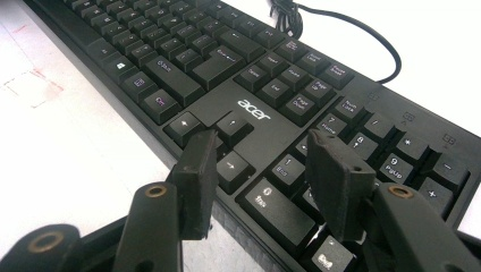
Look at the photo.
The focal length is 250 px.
Pushing the keyboard at <202, 70> to the key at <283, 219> moves it, in depth from the camera, closer
Since the key won't move, the keyboard at <202, 70> must go to the right in the image to meet it.
The vertical direction in the picture that takes the keyboard at <202, 70> to the key is down.
